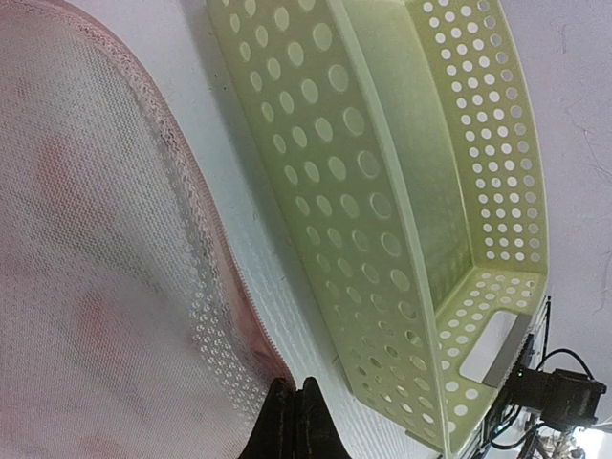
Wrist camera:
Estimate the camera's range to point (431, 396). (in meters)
about 0.126 meters
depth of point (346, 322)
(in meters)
about 0.161 meters
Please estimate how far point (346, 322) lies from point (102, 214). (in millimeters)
about 125 millimeters
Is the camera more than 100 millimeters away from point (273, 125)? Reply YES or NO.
YES
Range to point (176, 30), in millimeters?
about 130 millimeters
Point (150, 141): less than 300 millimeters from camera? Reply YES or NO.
YES
